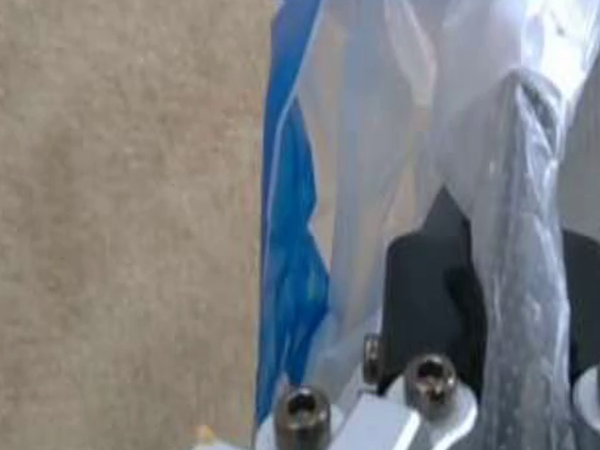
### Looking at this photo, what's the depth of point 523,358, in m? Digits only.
0.096

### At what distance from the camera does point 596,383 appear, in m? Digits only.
0.091

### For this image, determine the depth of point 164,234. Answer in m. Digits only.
0.500

